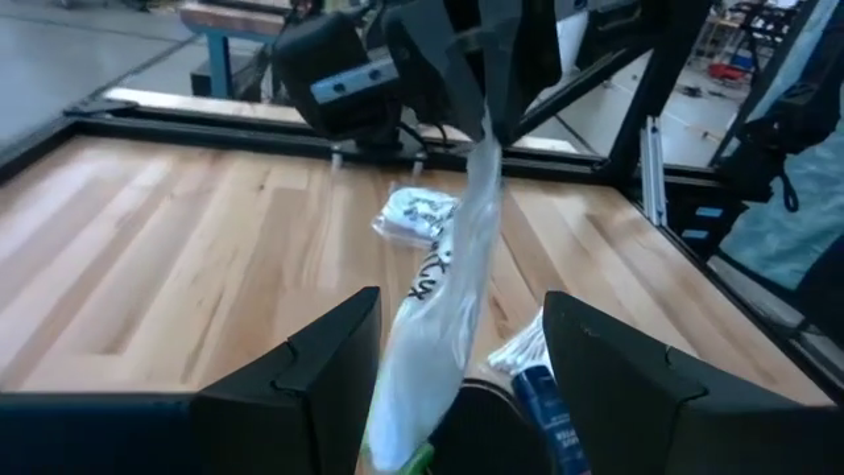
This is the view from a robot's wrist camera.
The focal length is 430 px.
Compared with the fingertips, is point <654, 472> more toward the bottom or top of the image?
Point <654, 472> is closer to the bottom edge than the fingertips.
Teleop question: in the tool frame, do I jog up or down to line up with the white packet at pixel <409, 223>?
Move the gripper down.
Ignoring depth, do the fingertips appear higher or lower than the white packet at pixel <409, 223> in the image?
In the image, the fingertips appear lower than the white packet at pixel <409, 223>.
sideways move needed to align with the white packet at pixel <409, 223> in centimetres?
My estimate is 2.7 centimeters left.
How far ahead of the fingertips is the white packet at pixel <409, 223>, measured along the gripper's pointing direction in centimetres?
32.7 centimeters ahead.
